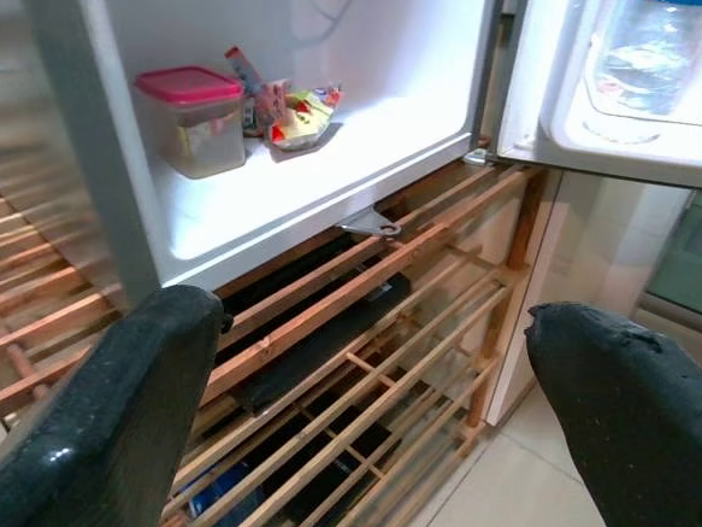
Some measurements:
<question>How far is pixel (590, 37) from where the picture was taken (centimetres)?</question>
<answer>41.1 cm</answer>
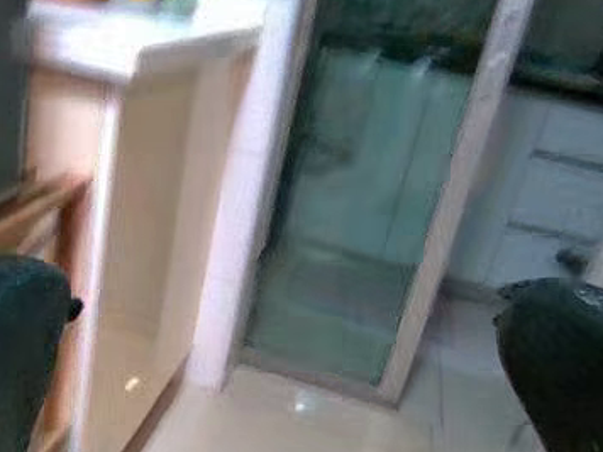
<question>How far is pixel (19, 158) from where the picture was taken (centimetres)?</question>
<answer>67.5 cm</answer>
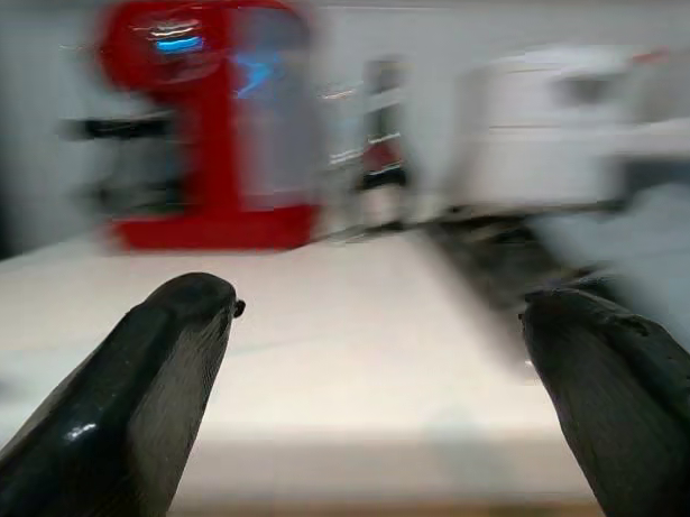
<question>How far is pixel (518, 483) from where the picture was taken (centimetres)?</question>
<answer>17.2 cm</answer>
